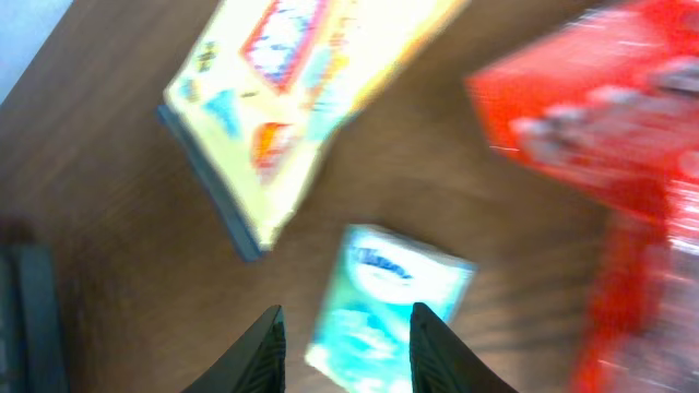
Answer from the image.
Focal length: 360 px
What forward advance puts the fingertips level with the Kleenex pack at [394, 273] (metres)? About 0.053 m
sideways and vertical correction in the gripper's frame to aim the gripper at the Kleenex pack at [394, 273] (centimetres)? 2.0 cm right; 2.5 cm down
